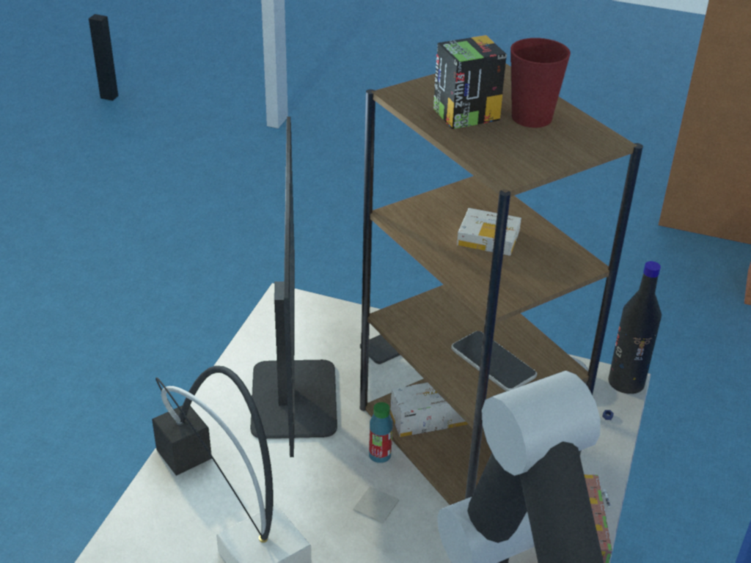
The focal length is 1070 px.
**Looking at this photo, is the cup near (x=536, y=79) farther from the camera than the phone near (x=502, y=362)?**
no

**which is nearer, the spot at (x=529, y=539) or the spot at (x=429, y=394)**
spot at (x=529, y=539)

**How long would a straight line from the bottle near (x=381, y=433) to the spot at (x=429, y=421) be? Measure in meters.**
0.13

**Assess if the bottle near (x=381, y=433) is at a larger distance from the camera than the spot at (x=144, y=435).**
no

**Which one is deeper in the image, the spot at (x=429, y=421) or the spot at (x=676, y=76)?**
spot at (x=676, y=76)

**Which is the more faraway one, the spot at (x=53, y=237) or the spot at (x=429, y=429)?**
spot at (x=53, y=237)

